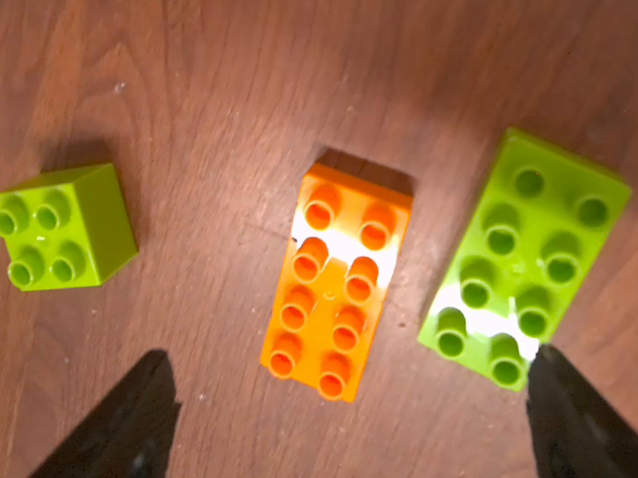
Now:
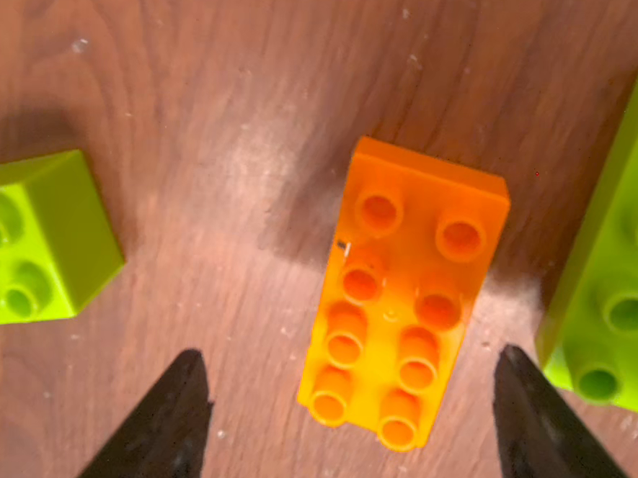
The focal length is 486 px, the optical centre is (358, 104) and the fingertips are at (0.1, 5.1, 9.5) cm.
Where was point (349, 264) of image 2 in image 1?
[299, 253]
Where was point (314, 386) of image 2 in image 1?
[272, 348]
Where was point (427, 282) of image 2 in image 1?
[352, 268]
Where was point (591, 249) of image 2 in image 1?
[458, 250]
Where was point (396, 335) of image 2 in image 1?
[332, 310]
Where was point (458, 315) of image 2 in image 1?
[374, 295]
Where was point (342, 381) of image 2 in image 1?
[292, 344]
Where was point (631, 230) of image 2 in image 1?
[481, 237]
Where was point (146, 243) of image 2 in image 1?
[155, 237]
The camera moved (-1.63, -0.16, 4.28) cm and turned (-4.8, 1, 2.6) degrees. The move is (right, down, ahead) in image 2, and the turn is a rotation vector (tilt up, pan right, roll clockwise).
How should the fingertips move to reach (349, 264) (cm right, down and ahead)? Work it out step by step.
In image 1: (299, 253)
Lens distortion: small
Corrected for the turn = (299, 253) rotated by (4.8, -1, -2.6) degrees = (298, 212)
Shift in y = 212 − 264 = -52 px
Pixels from centre = 212 − 104 = 108 px
Depth = (focal length × move down − pixels from centre × move ahead) ÷ shift = (486 × (-0.16) − 108 × 4.28) ÷ (-52) = (-77.76 − 462.24) ÷ (-52) = -540 ÷ (-52) = 10.4 cm
Right of the camera ≈ -0.2 cm
Down from the camera ≈ 3.2 cm
From the fingertips = (right, down, depth) − fingertips = (-0.2, 3.2, 10.4) − (0.1, 5.1, 9.5) = (-0.3, -1.9, 0.9) cm
Is that point where the fingertips would close? no
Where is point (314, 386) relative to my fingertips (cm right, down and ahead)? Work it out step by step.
In image 1: (272, 348)
Lens distortion: small
Corrected for the turn = (272, 348) rotated by (4.8, -1, -2.6) degrees = (277, 303)
Shift in y = 303 − 386 = -83 px
Pixels from centre = 303 − 104 = 199 px
Depth = (focal length × move down − pixels from centre × move ahead) ÷ shift = (486 × (-0.16) − 199 × 4.28) ÷ (-83) = (-77.76 − 851.72) ÷ (-83) = -929.48 ÷ (-83) = 11.2 cm
Right of the camera ≈ -1.0 cm
Down from the camera ≈ 6.1 cm
From the fingertips = (right, down, depth) − fingertips = (-1.0, 6.1, 11.2) − (0.1, 5.1, 9.5) = (-1.1, 1.0, 1.7) cm
Is that point where the fingertips would close? maybe
